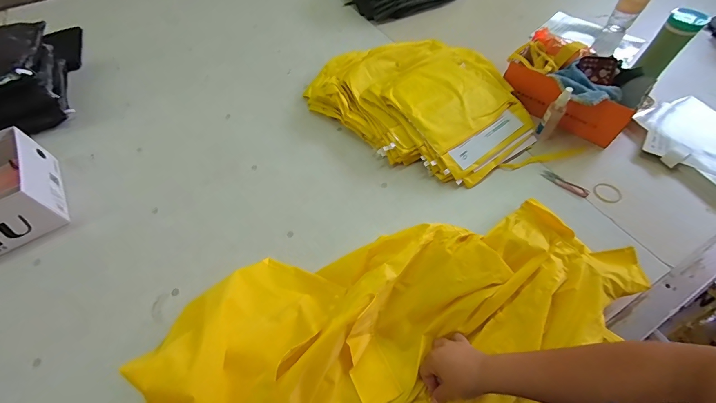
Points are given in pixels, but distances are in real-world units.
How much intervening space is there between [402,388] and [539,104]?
78.3 cm

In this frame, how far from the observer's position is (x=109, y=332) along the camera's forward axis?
0.589 meters

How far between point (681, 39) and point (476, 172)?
2.318ft

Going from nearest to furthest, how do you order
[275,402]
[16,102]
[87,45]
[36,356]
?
[275,402], [36,356], [16,102], [87,45]

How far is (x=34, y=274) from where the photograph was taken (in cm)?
67.4

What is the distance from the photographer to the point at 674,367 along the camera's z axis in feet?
0.996

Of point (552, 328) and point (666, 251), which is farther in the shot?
point (666, 251)

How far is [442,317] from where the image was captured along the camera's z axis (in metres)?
0.532

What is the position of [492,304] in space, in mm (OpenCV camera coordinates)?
(225, 171, 520)

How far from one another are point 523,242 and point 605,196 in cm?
33.9

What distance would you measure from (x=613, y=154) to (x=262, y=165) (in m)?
0.893

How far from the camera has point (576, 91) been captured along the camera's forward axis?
0.738m

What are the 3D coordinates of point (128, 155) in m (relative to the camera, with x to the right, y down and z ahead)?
(-0.615, -0.124, 0.838)

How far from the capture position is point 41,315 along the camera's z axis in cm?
62.0

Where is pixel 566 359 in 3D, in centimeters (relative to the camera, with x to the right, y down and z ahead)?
(24.2, 18.3, 36.1)

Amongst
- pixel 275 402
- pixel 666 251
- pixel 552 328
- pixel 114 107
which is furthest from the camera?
pixel 114 107

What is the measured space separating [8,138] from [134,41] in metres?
0.693

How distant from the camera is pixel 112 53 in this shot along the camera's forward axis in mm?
1204

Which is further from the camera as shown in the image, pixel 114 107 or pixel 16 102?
pixel 114 107

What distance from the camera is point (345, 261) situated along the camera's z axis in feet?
1.971

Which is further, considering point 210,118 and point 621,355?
point 210,118

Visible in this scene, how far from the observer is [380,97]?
0.827 m

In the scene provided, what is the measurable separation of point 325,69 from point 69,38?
39.30 inches
